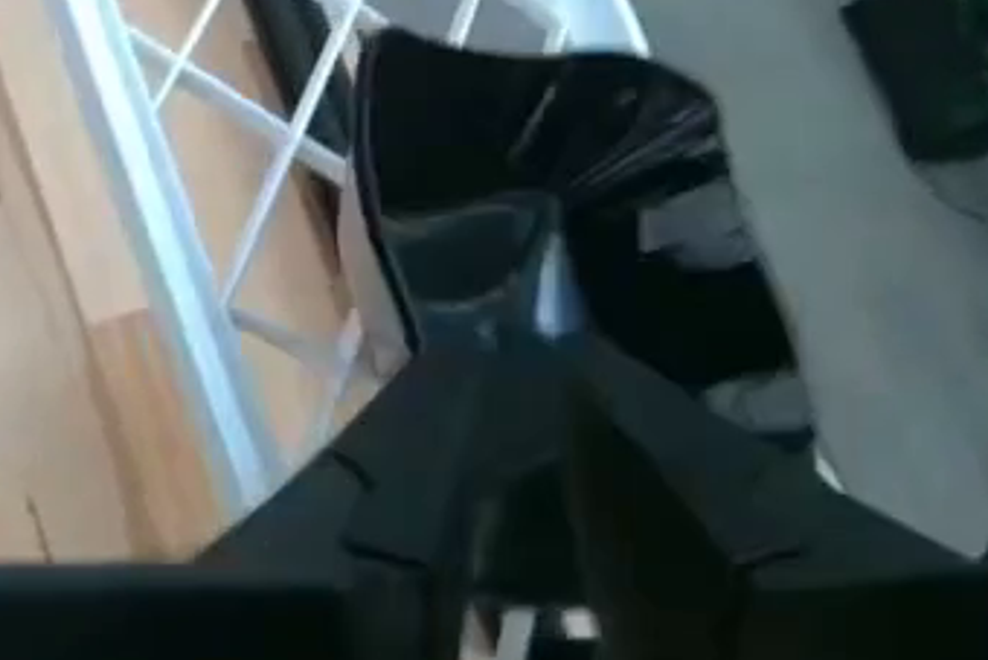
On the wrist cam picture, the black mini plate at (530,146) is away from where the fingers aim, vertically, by 13 mm up.
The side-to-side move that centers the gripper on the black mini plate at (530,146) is 5 mm to the right.
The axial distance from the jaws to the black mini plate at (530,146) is 45 mm.
